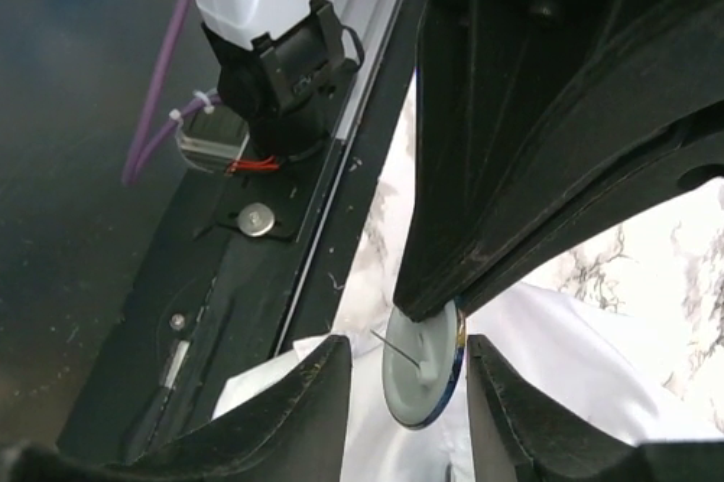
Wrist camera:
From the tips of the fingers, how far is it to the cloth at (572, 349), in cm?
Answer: roughly 17.6 cm
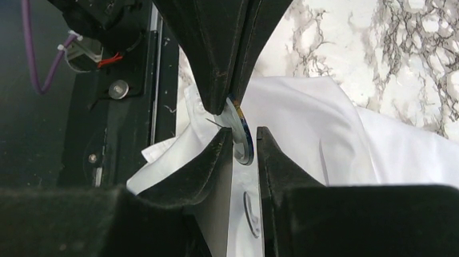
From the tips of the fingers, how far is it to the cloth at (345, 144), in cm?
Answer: roughly 16.3 cm
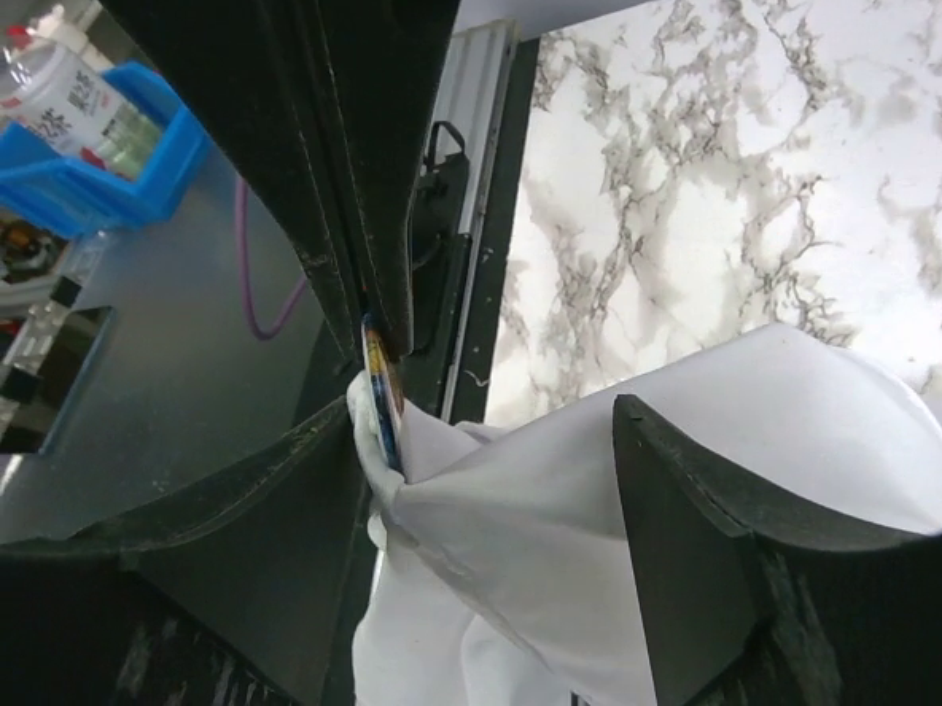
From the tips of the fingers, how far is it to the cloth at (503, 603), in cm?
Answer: roughly 4.3 cm
